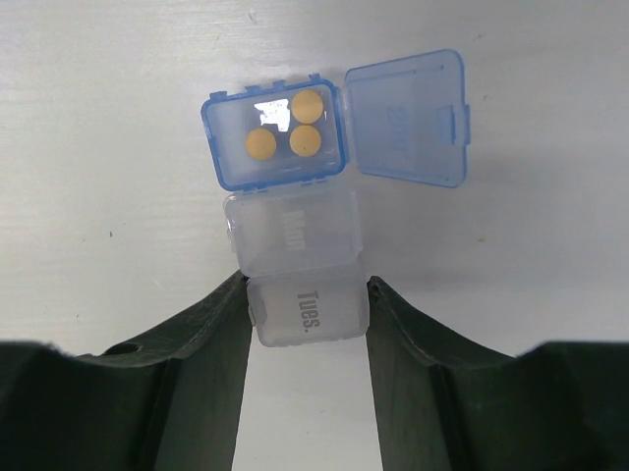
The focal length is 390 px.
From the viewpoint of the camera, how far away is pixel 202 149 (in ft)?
0.45

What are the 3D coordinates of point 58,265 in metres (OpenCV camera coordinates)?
(-0.108, 0.013, 0.160)

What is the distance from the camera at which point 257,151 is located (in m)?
0.12

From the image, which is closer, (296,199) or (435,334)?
(435,334)

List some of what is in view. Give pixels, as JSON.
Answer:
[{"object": "clear pill organiser", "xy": [295, 235]}]

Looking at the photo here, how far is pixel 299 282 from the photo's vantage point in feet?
0.42

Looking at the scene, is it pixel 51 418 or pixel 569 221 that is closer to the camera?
pixel 51 418

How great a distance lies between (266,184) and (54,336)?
0.13 m

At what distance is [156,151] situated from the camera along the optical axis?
138mm

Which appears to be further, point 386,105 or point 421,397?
point 386,105

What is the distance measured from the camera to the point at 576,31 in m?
0.12

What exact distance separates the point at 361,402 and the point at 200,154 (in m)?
0.14

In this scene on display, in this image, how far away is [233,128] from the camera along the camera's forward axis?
0.385 ft

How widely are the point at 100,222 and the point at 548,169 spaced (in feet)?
0.55

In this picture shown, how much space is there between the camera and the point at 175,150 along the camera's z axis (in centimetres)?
13.7

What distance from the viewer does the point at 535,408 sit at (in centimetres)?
3.6

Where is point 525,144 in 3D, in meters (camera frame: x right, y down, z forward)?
(0.072, -0.031, 0.131)

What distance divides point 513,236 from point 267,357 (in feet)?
0.38
